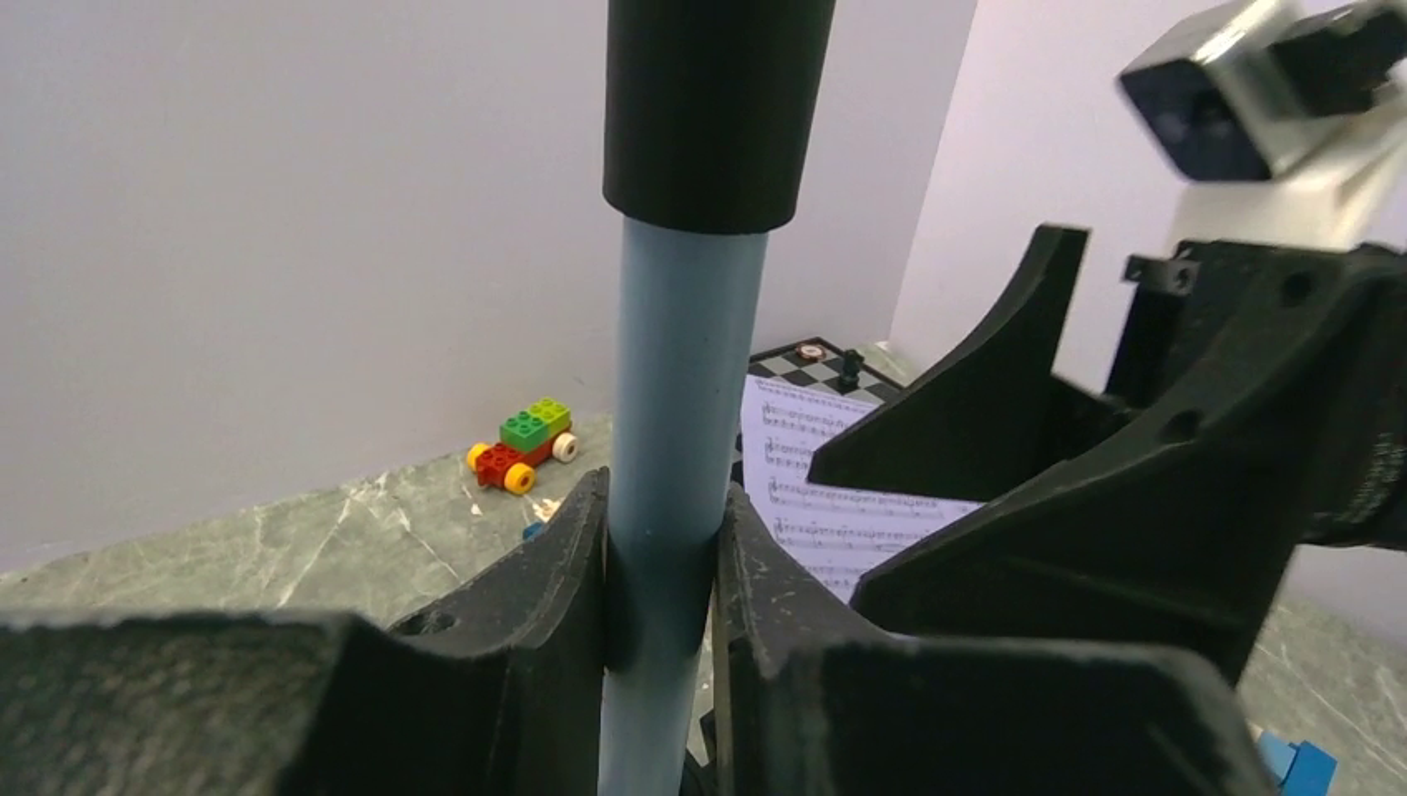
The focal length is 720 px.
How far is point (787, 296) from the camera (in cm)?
87.9
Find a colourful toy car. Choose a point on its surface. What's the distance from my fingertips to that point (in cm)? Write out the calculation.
Where the fingertips would meet: pixel (672, 487), depth ≈ 14.9 cm
Colourful toy car: pixel (535, 435), depth ≈ 66.5 cm
Forward = object depth - fingertip depth = 66.5 - 14.9 = 51.6 cm
Right of the fingertips ≈ -14.8 cm
Down from the fingertips ≈ 1.3 cm
Total distance = sqrt(forward^2 + right^2 + down^2) = sqrt(51.6^2 + (-14.8)^2 + 1.3^2) = 53.7 cm
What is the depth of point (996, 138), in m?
0.822
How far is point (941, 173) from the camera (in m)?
0.895
